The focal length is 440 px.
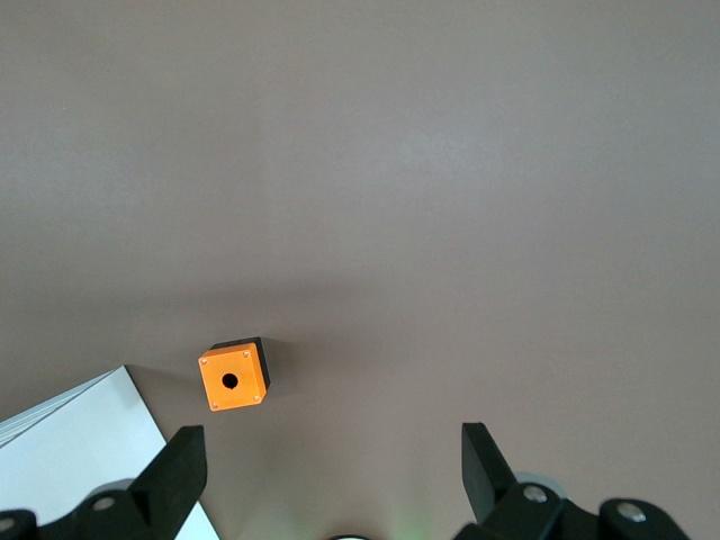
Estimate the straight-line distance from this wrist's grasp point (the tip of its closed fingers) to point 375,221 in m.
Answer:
0.468

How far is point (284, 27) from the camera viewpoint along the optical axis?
574mm

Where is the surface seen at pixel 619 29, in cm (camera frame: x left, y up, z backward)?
(-33.9, 32.0, -57.0)

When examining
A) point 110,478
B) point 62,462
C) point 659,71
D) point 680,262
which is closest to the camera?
point 62,462

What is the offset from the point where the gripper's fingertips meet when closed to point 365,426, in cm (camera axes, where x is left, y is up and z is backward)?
(-1.4, -17.5, -49.4)

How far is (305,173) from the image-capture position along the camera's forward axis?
1.979 feet

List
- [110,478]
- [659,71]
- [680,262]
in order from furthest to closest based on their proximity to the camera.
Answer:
1. [680,262]
2. [659,71]
3. [110,478]

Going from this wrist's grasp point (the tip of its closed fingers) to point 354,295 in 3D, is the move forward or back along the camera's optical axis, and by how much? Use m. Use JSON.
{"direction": "forward", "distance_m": 0.464}

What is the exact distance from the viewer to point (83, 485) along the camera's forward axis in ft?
1.586

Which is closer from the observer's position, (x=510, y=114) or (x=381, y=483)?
(x=510, y=114)

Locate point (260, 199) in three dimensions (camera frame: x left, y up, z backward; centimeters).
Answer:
(14.3, 10.1, -60.9)

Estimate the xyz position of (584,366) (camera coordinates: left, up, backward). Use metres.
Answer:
(-0.328, -0.140, -0.640)

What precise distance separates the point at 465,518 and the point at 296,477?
0.273 meters

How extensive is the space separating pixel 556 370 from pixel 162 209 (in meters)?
0.617

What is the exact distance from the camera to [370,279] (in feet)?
2.047

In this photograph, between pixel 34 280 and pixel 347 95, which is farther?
pixel 34 280

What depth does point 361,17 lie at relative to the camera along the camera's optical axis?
1.874 feet

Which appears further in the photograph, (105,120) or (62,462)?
(105,120)

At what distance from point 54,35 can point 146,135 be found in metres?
0.173

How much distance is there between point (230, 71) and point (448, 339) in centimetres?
48.1

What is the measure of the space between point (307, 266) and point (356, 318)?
103mm

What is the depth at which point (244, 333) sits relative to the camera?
638 mm

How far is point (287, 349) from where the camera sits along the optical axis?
64.1 centimetres

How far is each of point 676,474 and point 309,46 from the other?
831 mm

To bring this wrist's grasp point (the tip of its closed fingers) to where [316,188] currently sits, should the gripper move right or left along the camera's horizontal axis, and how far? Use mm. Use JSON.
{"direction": "left", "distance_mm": 53}

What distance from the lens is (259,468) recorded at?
67.1 centimetres

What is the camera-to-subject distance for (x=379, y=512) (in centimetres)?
68.1
